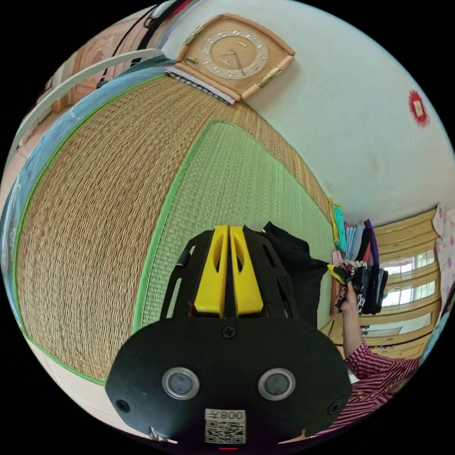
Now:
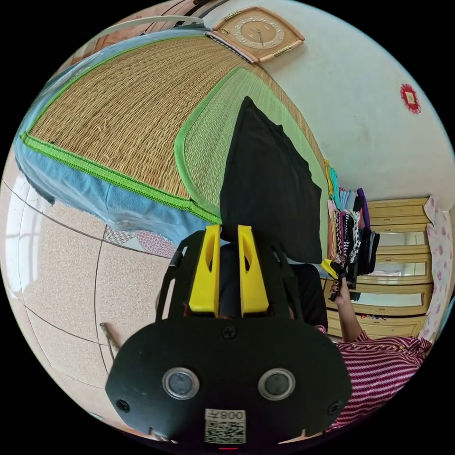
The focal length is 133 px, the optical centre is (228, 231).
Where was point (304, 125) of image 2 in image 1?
[305, 170]
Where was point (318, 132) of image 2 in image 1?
[320, 173]
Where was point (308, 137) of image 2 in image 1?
[310, 186]
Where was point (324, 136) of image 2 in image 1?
[327, 176]
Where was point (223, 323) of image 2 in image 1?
on the gripper
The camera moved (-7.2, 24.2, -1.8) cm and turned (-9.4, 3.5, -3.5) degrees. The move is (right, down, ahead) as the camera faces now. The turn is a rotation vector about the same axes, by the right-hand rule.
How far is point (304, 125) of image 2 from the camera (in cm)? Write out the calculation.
Same point in image 1: (305, 170)
Lens distortion: too large to triangulate
Depth by eye ~ 53.5 cm
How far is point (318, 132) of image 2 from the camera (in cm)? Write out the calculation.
Same point in image 1: (320, 173)
Lens distortion: too large to triangulate
Depth by eye ~ 60.3 cm
